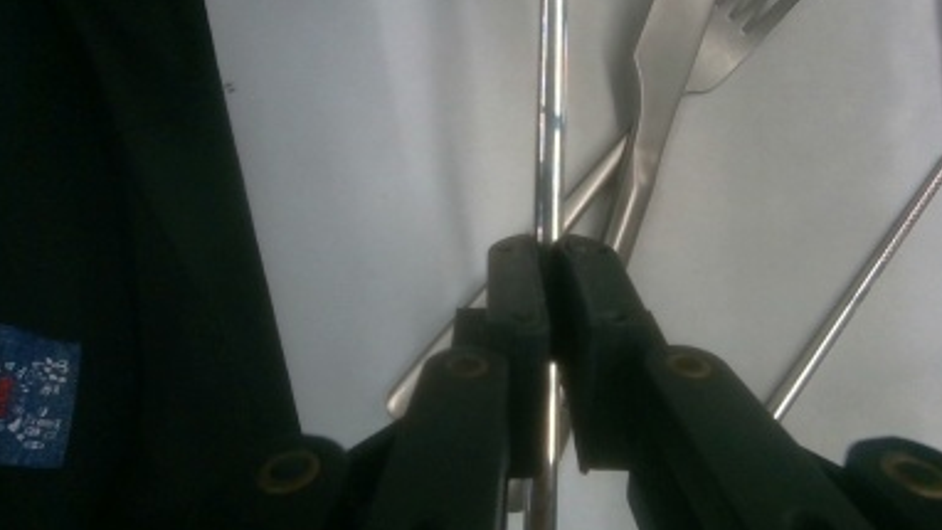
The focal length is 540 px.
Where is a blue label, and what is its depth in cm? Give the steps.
Position in the image: (25, 363)
Edge pixels: (19, 464), (29, 333)
Size in the image = √((29 - 19)² + (464 - 333)²) = 131 px
Physical size ≈ 4.9 cm
Depth = focal length · physical size / size in the image = 540 · 4.9 / 131 = 20.2 cm
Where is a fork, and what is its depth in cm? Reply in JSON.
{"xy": [753, 3], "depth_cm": 16.0}
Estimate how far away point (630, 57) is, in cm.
15.3
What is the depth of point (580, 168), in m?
0.162
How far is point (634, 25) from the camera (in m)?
0.160
